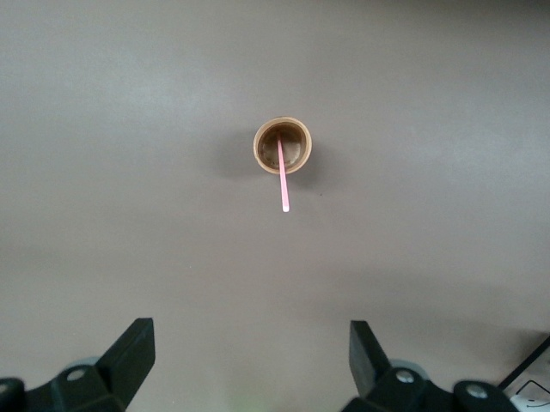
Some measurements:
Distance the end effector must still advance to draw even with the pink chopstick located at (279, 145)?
359 millimeters ahead.
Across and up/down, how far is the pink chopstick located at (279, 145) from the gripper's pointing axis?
The gripper should go 18 millimeters right and 113 millimeters up.
